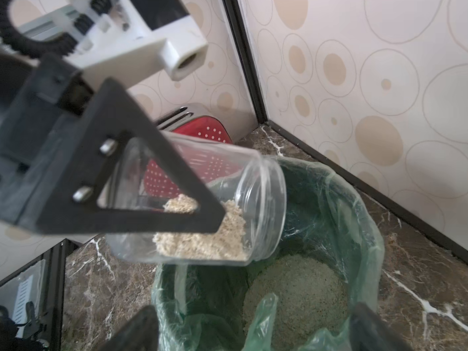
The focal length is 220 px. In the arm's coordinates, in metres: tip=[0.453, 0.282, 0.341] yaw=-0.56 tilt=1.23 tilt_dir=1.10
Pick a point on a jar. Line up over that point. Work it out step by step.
Jar: pixel (214, 246)
Spot straight below the gripper: (281, 350)
Offset right in the picture ≈ -0.032 m
Offset up in the picture ≈ 0.045 m
Picture right, in the arm's axes = (cos(yaw), sin(yaw)) = (cos(-0.56), sin(-0.56)) = (0.847, -0.531)
Picture up, in the arm's axes = (-sin(yaw), cos(yaw)) = (0.531, 0.847)
Move = offset right × picture right + offset up × picture up = -0.032 × (0.847, -0.531) + 0.045 × (0.531, 0.847) = (-0.003, 0.055) m
Goal = tip + move = (0.453, 0.282) + (-0.003, 0.055) = (0.450, 0.337) m
Length of the move = √((-0.003)² + 0.055²) = 0.055 m
Lined up to begin with (within 0.02 m)? 0.055 ≥ 0.02, so no
